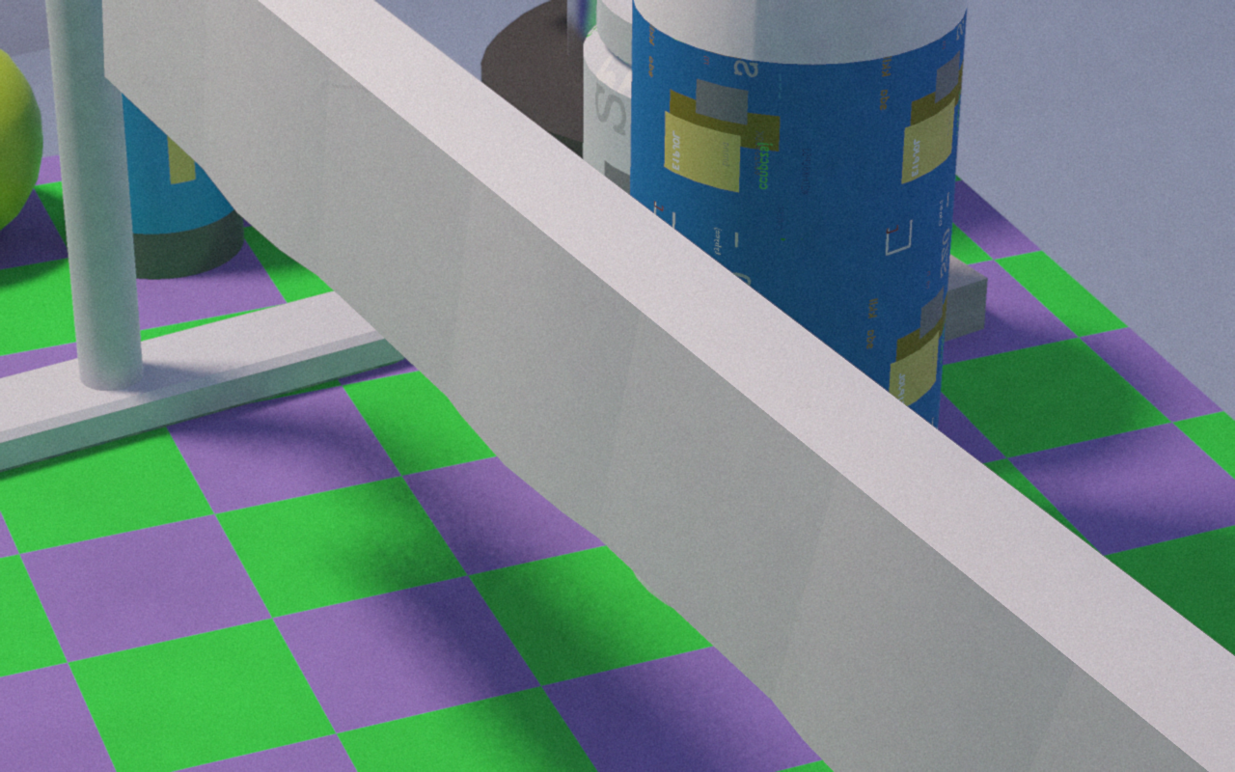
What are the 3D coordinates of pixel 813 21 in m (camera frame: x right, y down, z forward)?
(0.042, -0.078, 0.671)

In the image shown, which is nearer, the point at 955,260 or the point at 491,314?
the point at 491,314

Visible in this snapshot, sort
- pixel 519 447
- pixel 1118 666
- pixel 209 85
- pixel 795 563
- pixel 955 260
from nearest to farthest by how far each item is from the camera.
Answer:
pixel 1118 666 → pixel 795 563 → pixel 519 447 → pixel 209 85 → pixel 955 260

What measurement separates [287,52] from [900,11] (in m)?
0.14

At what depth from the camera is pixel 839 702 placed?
19.73 inches

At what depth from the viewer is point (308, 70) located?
0.63m

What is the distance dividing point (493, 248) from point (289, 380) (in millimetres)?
277

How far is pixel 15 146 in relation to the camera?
0.89 m

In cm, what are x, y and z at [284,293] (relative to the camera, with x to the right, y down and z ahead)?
(-9.6, -2.7, 89.9)

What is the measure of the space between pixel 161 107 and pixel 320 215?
0.08 metres

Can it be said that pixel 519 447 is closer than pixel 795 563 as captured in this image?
No

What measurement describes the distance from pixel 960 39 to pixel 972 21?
2771mm

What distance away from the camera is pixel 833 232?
697mm

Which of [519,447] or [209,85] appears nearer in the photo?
[519,447]

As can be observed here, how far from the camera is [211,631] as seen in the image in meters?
0.75

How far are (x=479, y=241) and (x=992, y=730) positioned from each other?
0.532 ft

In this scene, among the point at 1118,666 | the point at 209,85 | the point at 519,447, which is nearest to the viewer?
the point at 1118,666

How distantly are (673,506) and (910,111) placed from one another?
7.15 inches

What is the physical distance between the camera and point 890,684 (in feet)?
1.60

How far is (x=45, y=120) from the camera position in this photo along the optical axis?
319.7 cm

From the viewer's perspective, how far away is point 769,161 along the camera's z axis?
689 mm

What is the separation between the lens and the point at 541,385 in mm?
570

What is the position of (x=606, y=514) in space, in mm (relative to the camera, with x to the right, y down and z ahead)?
(-2, 23, 561)
